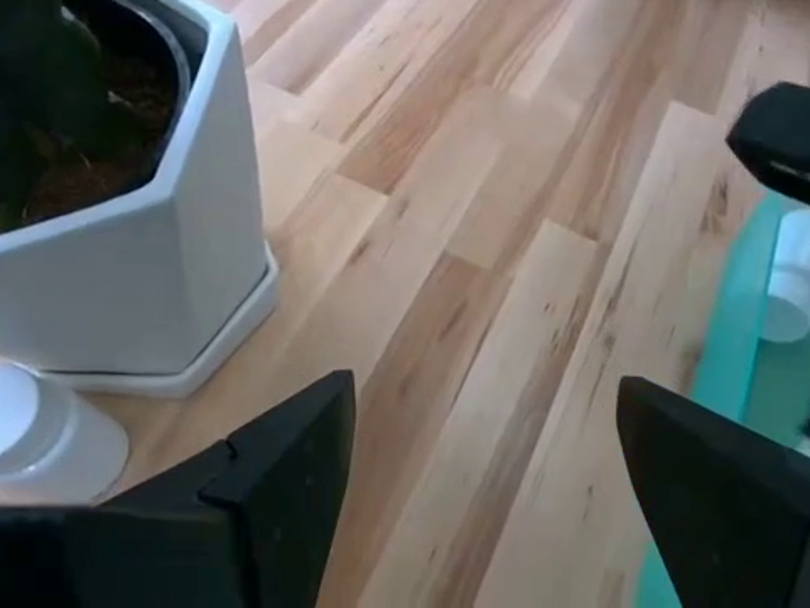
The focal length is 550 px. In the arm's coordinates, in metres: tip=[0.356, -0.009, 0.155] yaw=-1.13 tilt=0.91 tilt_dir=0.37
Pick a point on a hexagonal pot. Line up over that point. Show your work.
Hexagonal pot: at (122, 254)
Going straight down, the gripper lands at: (433, 537)
Error right in the image ≈ -0.103 m
Error up in the image ≈ 0.056 m
Image right, in the arm's axes = (cos(yaw), sin(yaw)) = (cos(-1.13), sin(-1.13)) = (0.427, -0.904)
Image up, in the arm's axes = (-sin(yaw), cos(yaw)) = (0.904, 0.427)
Move = error right * image right + error up * image up = -0.103 * (0.427, -0.904) + 0.056 * (0.904, 0.427) = (0.007, 0.117) m
New position = tip + move = (0.356, -0.009) + (0.007, 0.117) = (0.363, 0.108) m
Distance to move = sqrt(0.007^2 + 0.117^2) = 0.117 m
Lined up before the move (within 0.02 m)? 0.117 >= 0.02, so no
